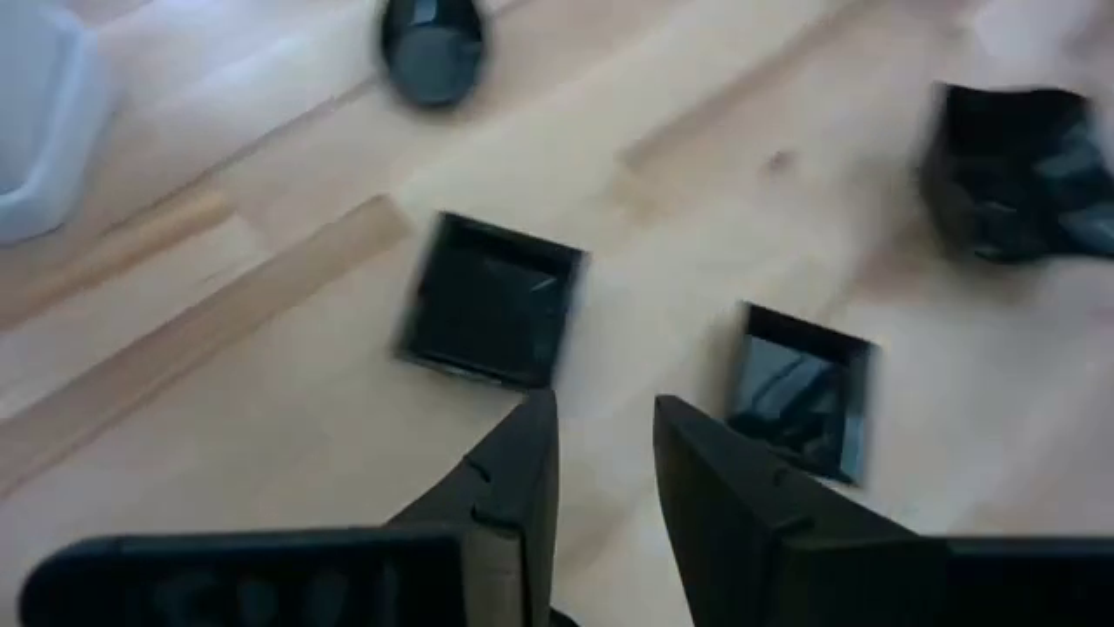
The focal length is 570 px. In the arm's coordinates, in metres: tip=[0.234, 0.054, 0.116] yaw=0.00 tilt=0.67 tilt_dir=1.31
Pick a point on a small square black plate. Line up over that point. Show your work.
Small square black plate: pixel (493, 296)
Spot straight below the gripper: (528, 454)
Gap right in the image ≈ -0.017 m
Gap up in the image ≈ 0.061 m
Image right, in the arm's axes = (cos(yaw), sin(yaw)) = (cos(0.00), sin(0.00)) = (1.000, 0.000)
Image up, in the arm's axes = (-sin(yaw), cos(yaw)) = (0.000, 1.000)
Move = gap right × image right + gap up × image up = -0.017 × (1.000, 0.000) + 0.061 × (0.000, 1.000) = (-0.017, 0.061) m
Goal = tip + move = (0.234, 0.054) + (-0.017, 0.061) = (0.217, 0.115) m
Length of the move = √((-0.017)² + 0.061²) = 0.063 m
Lined up before the move (within 0.02 m)? 0.063 ≥ 0.02, so no
